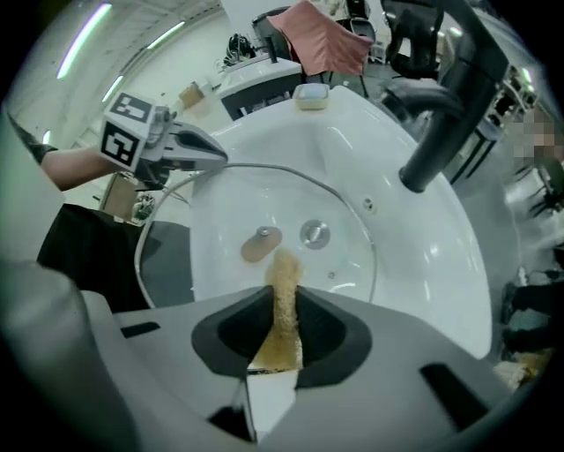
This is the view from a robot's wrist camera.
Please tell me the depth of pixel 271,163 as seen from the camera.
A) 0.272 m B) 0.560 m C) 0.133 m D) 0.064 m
A
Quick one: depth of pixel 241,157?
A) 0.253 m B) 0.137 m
A
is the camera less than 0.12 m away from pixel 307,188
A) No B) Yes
A
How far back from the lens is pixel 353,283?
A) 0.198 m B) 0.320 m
A
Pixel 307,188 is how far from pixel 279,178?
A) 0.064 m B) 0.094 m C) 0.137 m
A
